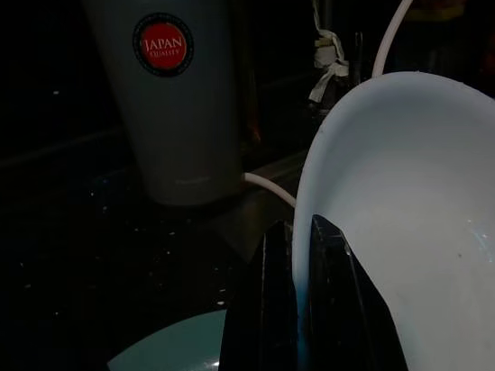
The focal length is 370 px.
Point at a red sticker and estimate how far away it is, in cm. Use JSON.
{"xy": [164, 46], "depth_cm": 29.2}
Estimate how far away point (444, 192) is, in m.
0.151
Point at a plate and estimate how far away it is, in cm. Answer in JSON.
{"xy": [441, 217], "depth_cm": 15.0}
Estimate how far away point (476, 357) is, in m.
0.133
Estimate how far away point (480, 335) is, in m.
0.137
